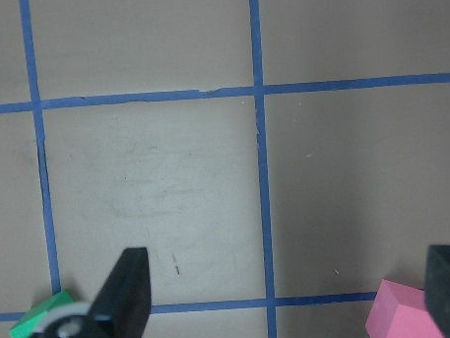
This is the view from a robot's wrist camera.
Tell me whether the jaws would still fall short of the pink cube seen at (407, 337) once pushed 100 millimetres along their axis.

Yes.

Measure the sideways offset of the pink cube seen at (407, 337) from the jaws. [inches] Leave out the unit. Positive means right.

5.3

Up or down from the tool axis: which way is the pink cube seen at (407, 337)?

down

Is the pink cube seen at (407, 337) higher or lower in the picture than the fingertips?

Lower.

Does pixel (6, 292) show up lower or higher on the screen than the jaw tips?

Lower.

